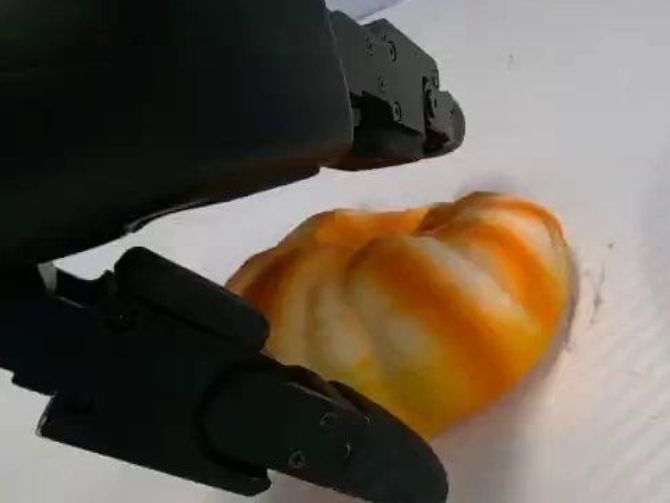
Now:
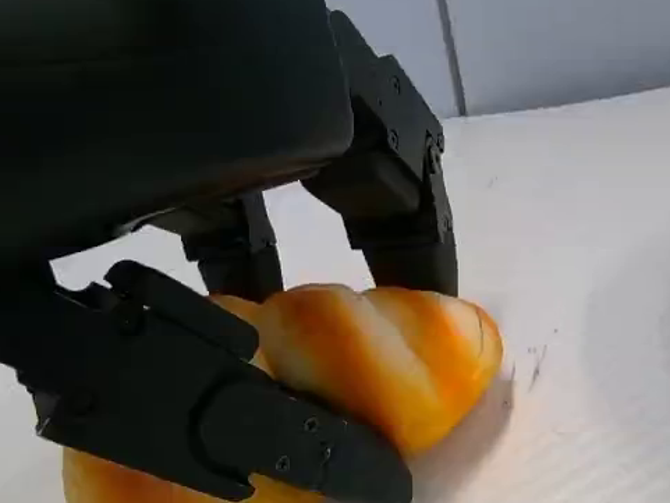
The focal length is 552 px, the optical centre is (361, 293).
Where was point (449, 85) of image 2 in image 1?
out of view
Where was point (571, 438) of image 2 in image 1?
[646, 376]
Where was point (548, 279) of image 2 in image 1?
[595, 179]
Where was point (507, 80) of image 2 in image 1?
out of view
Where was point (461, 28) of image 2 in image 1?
out of view
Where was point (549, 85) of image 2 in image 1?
out of view
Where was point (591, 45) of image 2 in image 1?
out of view
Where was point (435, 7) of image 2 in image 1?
out of view
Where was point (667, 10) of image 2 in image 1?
out of view
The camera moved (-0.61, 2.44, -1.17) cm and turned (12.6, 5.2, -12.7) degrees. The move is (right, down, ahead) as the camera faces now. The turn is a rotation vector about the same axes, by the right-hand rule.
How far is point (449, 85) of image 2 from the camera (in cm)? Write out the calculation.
Same point in image 1: out of view, so can't triangulate
Depth ≈ 45.0 cm
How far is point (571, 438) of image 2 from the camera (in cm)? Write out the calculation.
Same point in image 1: (646, 376)
Lens distortion: small
Without the rotation = (646, 376) rotated by (-12.6, -5.2, 12.7) degrees = (564, 558)
Parallax in y = 558 − 438 = 120 px
Pixels from centre = 558 − 293 = 265 px
Depth = (focal length × move down − pixels from centre × move ahead) ÷ parallax = (552 × 2.44 − 265 × (-1.17)) ÷ 120 = (1346.88 − (-310.05)) ÷ 120 = 1656.93 ÷ 120 = 13.8 cm
